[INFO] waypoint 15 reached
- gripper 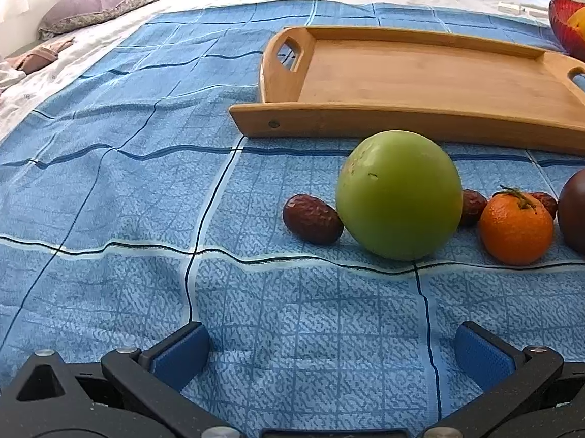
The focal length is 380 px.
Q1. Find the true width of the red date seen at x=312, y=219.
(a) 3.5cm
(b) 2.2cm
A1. (b) 2.2cm

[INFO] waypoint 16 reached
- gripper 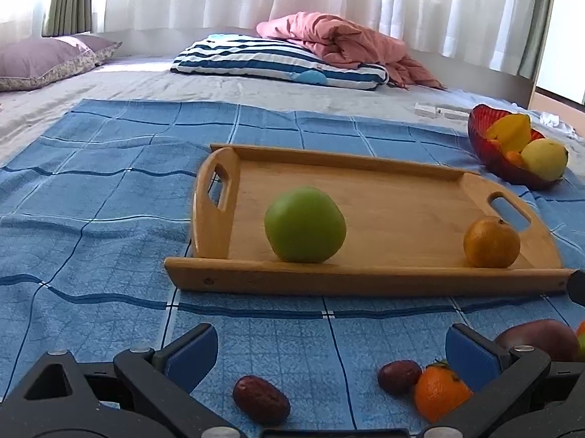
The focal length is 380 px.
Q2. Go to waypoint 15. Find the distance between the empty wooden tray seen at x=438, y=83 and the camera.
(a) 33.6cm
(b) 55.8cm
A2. (a) 33.6cm

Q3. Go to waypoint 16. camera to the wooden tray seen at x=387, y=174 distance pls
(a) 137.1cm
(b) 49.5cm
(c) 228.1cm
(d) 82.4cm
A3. (b) 49.5cm

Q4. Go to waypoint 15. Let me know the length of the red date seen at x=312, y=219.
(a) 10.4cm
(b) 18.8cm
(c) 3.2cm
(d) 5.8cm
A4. (c) 3.2cm

